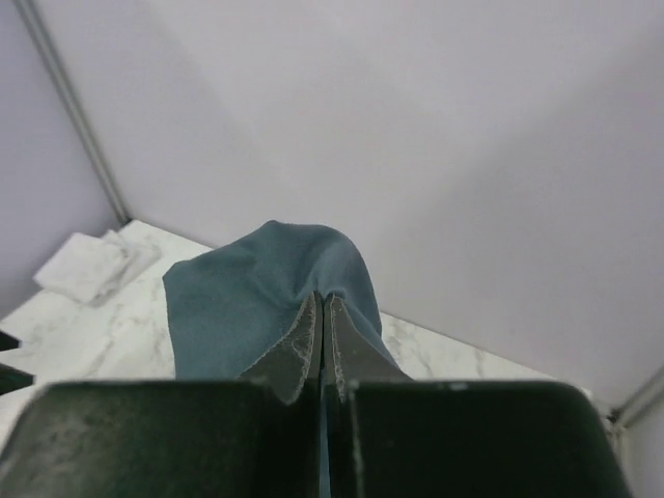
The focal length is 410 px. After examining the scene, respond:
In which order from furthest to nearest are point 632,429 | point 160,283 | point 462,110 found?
point 160,283 > point 632,429 > point 462,110

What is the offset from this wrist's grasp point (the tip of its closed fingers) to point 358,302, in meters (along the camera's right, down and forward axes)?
(0.012, -0.001, 0.003)

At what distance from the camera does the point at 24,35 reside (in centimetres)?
76.2

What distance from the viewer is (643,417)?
2.141ft

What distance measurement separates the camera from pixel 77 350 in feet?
2.569

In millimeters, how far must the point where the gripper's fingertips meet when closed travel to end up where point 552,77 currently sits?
443

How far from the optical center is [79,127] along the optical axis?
35.36 inches

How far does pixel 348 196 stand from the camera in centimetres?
69.3

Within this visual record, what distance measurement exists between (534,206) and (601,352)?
0.959 feet

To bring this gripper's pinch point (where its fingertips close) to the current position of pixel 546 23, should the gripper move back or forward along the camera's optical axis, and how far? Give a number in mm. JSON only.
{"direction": "forward", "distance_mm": 271}

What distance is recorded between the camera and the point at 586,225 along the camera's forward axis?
532 millimetres

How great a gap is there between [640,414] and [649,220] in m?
0.368

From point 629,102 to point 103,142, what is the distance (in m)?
0.989

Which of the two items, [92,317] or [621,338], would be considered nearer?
[621,338]

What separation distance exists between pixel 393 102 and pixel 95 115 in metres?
0.690

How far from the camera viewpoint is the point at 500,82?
18.66 inches

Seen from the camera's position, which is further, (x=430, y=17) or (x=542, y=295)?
(x=542, y=295)

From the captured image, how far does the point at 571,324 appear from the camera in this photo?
644 millimetres

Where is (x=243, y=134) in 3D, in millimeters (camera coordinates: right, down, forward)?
(-153, -204, 714)

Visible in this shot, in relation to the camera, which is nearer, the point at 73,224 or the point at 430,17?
the point at 430,17

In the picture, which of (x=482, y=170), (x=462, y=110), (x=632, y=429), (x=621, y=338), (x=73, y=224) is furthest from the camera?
(x=73, y=224)

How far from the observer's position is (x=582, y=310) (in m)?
0.618

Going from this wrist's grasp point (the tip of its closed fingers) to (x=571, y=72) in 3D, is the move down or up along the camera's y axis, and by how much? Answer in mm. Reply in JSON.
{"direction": "up", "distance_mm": 214}

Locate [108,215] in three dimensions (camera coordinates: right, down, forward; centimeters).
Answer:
(-58.2, -9.1, 105.8)

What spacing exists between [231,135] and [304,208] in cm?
18.4

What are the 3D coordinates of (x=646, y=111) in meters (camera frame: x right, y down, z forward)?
(0.337, -0.147, 0.427)

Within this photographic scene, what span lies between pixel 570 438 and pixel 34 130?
1.051 m
